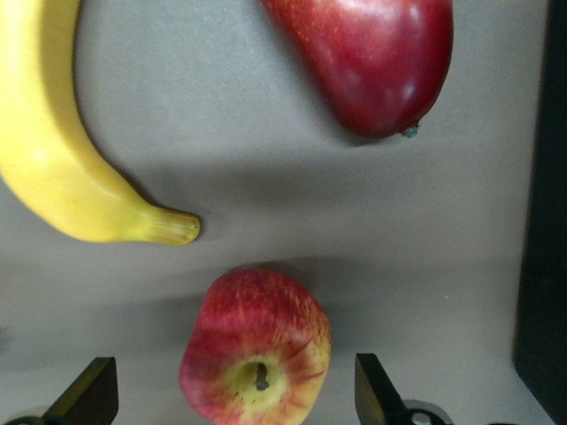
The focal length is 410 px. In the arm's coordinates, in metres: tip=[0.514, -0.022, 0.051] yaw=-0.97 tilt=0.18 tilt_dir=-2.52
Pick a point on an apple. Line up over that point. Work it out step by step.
Apple: at (256, 355)
Going straight down, the gripper lands at: (238, 362)
Gap right in the image ≈ 0.008 m
Gap up in the image ≈ 0.003 m
Image right, in the arm's axes = (cos(yaw), sin(yaw)) = (cos(-0.97), sin(-0.97)) = (0.565, -0.825)
Image up, in the arm's axes = (-sin(yaw), cos(yaw)) = (0.825, 0.565)
Move = gap right × image right + gap up × image up = 0.008 × (0.565, -0.825) + 0.003 × (0.825, 0.565) = (0.007, -0.005) m
Target = tip + move = (0.514, -0.022) + (0.007, -0.005) = (0.521, -0.027) m
Length of the move = √(0.007² + (-0.005)²) = 0.009 m
Lined up already (within 0.02 m)? 0.009 < 0.02, so yes
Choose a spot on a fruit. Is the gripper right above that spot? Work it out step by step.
Fruit: at (368, 20)
Going straight down, the gripper lands at: (238, 362)
Gap right in the image ≈ 0.049 m
Gap up in the image ≈ 0.130 m
Image right, in the arm's axes = (cos(yaw), sin(yaw)) = (cos(-0.97), sin(-0.97)) = (0.565, -0.825)
Image up, in the arm's axes = (-sin(yaw), cos(yaw)) = (0.825, 0.565)
Move = gap right × image right + gap up × image up = 0.049 × (0.565, -0.825) + 0.130 × (0.825, 0.565) = (0.135, 0.033) m
Target = tip + move = (0.514, -0.022) + (0.135, 0.033) = (0.649, 0.011) m
Length of the move = √(0.135² + 0.033²) = 0.139 m
Lined up (within 0.02 m)? 0.139 ≥ 0.02, so no
